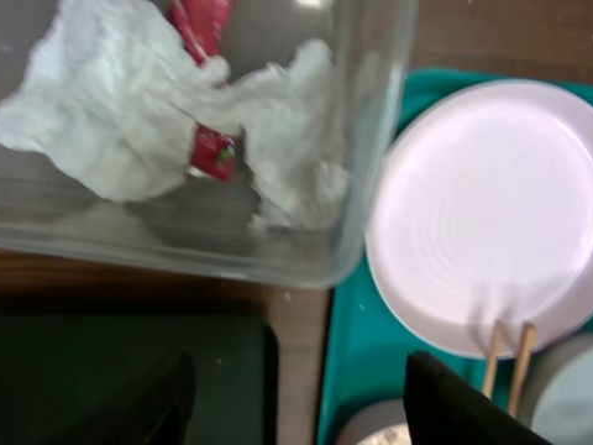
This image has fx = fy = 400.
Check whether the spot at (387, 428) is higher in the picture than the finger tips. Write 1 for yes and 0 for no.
0
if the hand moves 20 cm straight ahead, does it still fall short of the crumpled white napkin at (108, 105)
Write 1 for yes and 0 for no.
0
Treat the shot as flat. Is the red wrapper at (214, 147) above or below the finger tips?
above
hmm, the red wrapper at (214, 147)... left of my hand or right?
left
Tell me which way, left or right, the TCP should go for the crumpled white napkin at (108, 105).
left
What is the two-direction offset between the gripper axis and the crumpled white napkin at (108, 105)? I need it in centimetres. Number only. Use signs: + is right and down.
[-10.4, -3.4]
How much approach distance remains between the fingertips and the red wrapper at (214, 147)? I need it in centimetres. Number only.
16.0
